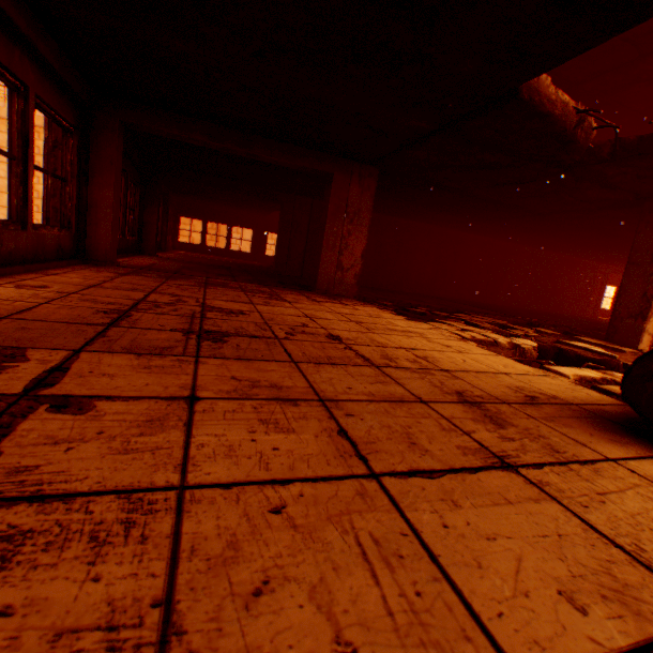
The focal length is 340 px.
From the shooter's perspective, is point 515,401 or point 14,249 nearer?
point 515,401

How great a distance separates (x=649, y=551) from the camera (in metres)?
0.93

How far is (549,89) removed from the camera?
12.3 feet

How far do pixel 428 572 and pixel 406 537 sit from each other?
9 cm

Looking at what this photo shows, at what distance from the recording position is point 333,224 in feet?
22.5

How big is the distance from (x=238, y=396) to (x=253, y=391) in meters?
0.09

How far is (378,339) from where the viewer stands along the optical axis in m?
3.18

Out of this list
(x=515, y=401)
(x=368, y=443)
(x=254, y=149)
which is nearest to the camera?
(x=368, y=443)

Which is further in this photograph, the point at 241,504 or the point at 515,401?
the point at 515,401

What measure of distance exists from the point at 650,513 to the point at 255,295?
4466mm

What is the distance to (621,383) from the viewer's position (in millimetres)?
1815

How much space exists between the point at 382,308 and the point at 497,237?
9.22 meters

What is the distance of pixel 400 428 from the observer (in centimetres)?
143

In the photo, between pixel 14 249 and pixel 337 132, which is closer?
pixel 14 249

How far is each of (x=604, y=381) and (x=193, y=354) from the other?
13.0ft

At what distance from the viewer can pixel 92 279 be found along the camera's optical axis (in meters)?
4.04

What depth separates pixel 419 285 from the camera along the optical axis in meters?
13.6

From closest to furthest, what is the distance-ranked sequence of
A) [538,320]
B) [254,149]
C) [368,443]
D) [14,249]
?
1. [368,443]
2. [14,249]
3. [254,149]
4. [538,320]

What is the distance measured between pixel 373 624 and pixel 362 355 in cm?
191

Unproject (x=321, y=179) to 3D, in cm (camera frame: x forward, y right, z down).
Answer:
(850, -12, -370)

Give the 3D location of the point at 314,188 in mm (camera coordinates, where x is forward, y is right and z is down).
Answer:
(9786, -353, -3982)

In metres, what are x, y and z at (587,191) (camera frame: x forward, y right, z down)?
(6.41, 4.92, -2.57)

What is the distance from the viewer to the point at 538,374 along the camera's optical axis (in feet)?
9.27
